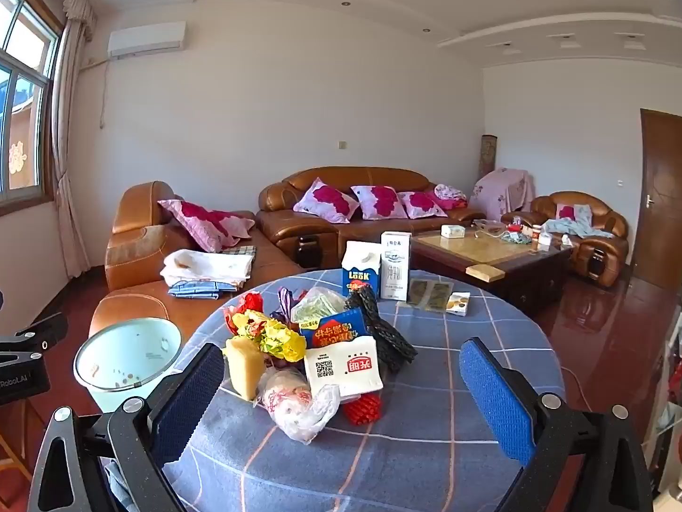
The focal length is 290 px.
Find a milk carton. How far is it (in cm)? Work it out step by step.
Location: (396, 244)
Edges: (392, 299), (396, 231)
Apparent span = sqrt((396 - 392)**2 + (299 - 231)**2) = 68 px
Physical span ~ 13.5 cm
Depth = focal length * physical span / apparent span = 290 * 13.5 / 68 = 57.6 cm
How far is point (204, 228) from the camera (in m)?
1.54
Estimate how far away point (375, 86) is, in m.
3.02
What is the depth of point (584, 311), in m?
1.77
